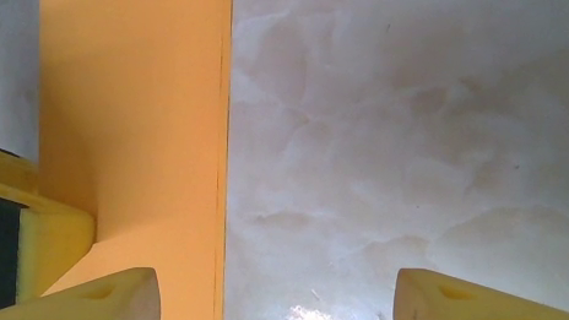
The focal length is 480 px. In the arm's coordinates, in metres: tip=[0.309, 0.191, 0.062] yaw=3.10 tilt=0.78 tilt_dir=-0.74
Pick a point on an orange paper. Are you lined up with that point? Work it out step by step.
Orange paper: pixel (136, 32)
Spot straight below the gripper: (389, 240)
Gap right in the image ≈ -0.101 m
Gap up in the image ≈ 0.068 m
Image right, in the arm's axes = (cos(yaw), sin(yaw)) = (cos(3.10), sin(3.10)) = (-0.999, 0.042)
Image up, in the arm's axes = (-sin(yaw), cos(yaw)) = (-0.042, -0.999)
Move = gap right · image right + gap up · image up = -0.101 · (-0.999, 0.042) + 0.068 · (-0.042, -0.999) = (0.098, -0.072) m
Target = tip + move = (0.309, 0.191) + (0.098, -0.072) = (0.407, 0.119) m
Distance to move = √(0.098² + (-0.072)²) = 0.122 m
Lined up (within 0.02 m)? 0.122 ≥ 0.02, so no
